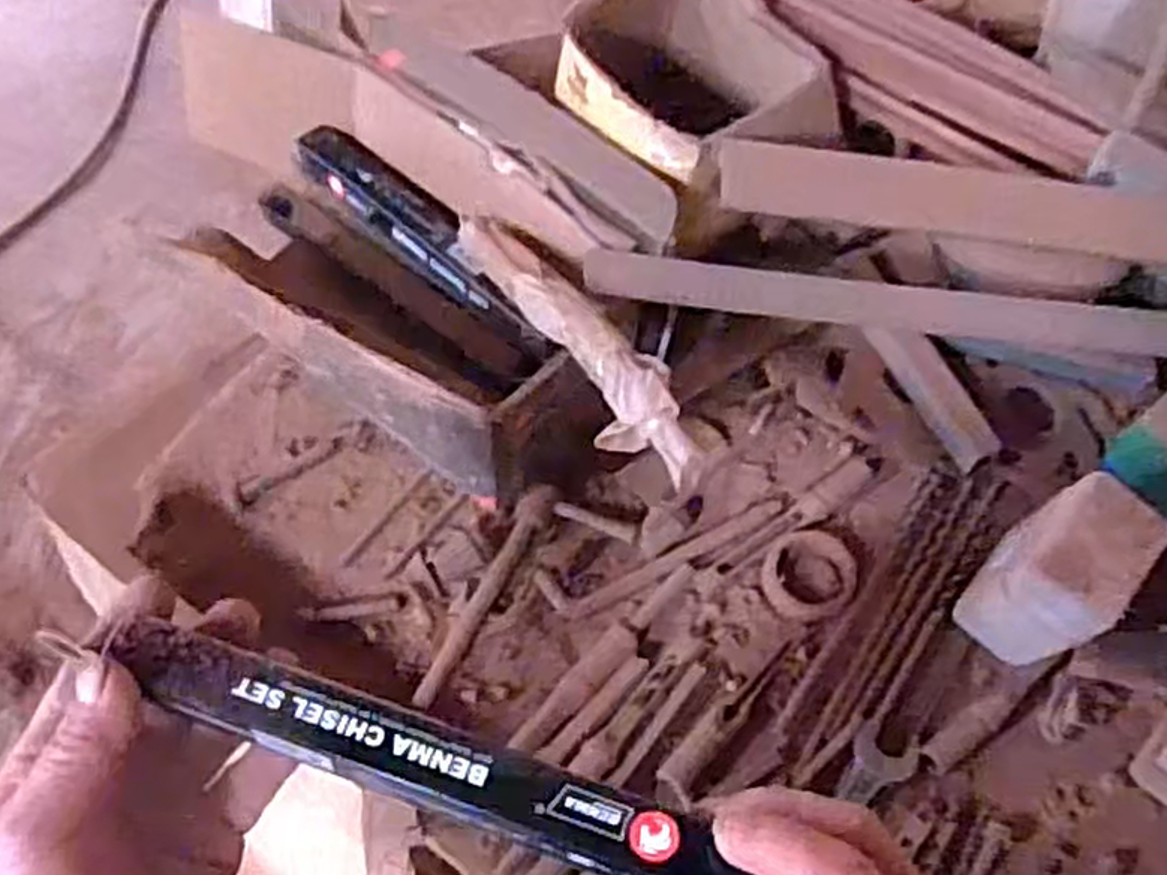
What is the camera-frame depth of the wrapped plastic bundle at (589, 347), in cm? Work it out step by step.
Edges: (494, 221), (681, 492)
True span across the view ≈ 18.0 cm
Apparent span = √((681 - 494)² + (492 - 221)²) = 329 px
Focal length ≈ 1060 px
Distance from the camera = focal length × true span / apparent span = 1060 × 18.0 / 329 = 58.0 cm
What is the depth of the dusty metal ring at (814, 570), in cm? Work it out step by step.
Edges: (758, 576), (859, 576)
True span across the view ≈ 6.1 cm
Apparent span = 859 - 758 = 101 px
Distance from the camera = focal length × true span / apparent span = 1060 × 6.1 / 101 = 64.0 cm
